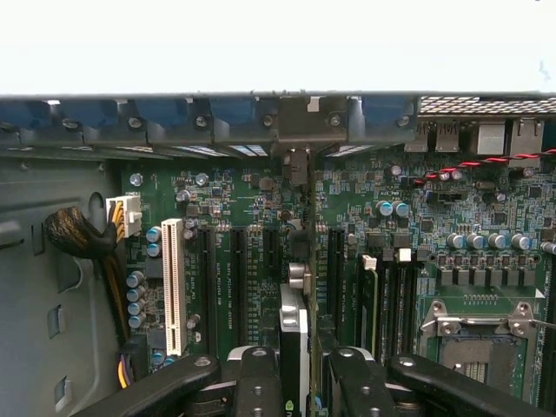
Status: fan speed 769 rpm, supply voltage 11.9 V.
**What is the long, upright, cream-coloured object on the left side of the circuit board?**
It is an expansion slot.

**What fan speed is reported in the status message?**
The reported fan speed is 769 rpm.

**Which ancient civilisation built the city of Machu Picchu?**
The Inca civilisation

**The spot at <294, 323> — depth? Roughly is fine.**
15 cm, roughly.

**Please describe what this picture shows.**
A black gripper is holding a card upright over a green circuit board inside an open computer case.

**I wonder if pixel <541, 38> is further away from the camera than the green motherboard at <234, 228>.**
No.

**Next: the processor socket at <473, 337> or pixel <479, 134>, which is closer to the camera?**
The closer one is pixel <479, 134>.

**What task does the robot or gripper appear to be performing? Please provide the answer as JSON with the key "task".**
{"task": "inserting or removing an expansion card in a computer"}

